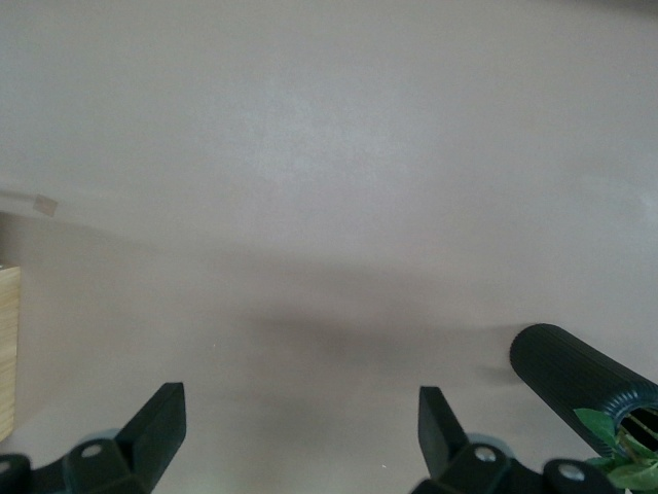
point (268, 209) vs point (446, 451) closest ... Point (446, 451).
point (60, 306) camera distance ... 22 inches.
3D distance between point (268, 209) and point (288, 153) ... 3 inches.
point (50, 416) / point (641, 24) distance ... 39 inches.
